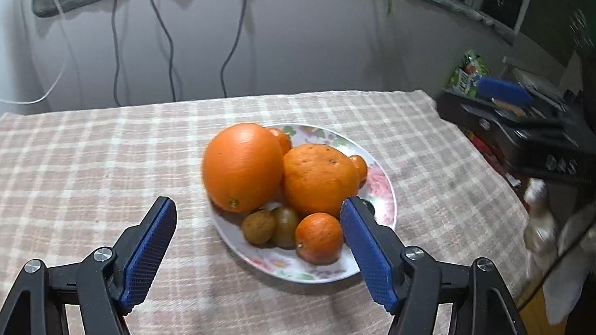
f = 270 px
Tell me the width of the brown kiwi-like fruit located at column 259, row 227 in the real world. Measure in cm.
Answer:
About 3 cm across.
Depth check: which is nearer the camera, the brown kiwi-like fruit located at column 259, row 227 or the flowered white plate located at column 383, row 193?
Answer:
The brown kiwi-like fruit is the nearer one.
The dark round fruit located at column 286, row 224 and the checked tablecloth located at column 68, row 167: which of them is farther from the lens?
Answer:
Looks like the checked tablecloth.
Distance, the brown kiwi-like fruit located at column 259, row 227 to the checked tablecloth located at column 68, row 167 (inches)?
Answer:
Around 9 in.
